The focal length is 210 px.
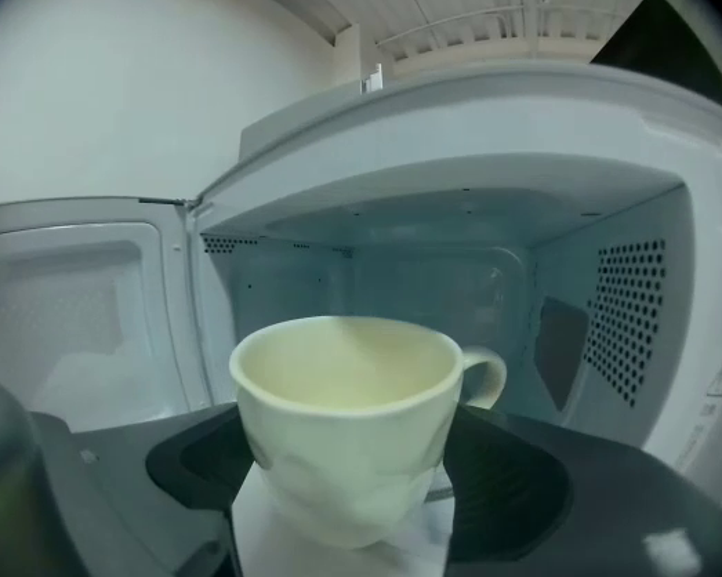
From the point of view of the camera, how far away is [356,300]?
38.1cm

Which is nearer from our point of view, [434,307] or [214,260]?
[214,260]

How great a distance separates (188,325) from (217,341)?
1.26 inches

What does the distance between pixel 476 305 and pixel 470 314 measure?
0.62 inches

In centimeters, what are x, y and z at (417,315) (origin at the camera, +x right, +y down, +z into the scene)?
(9.1, 4.2, 32.4)

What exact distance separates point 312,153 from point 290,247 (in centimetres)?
17.9

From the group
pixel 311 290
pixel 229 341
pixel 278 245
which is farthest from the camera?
pixel 311 290

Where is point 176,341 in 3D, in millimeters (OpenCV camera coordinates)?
(-166, 45, 144)

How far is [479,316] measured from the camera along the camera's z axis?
0.278 meters

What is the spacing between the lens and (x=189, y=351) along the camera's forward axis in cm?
15.3

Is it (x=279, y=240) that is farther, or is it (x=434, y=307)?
(x=434, y=307)

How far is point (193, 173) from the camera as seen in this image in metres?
0.611

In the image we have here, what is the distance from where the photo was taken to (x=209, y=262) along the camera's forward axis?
164 millimetres

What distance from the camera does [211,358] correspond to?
165 millimetres

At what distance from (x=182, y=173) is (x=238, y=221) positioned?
808 mm

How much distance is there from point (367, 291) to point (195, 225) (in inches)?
10.85

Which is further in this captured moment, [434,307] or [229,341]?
[434,307]

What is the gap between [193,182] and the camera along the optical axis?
61.7 cm

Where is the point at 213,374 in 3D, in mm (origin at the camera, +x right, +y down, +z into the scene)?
(-144, 82, 165)

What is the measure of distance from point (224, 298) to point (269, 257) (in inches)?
2.85

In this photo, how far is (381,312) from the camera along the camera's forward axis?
35.6 cm

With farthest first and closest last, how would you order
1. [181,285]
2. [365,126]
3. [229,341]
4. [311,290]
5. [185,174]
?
[185,174]
[311,290]
[229,341]
[181,285]
[365,126]

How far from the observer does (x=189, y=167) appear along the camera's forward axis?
594 millimetres
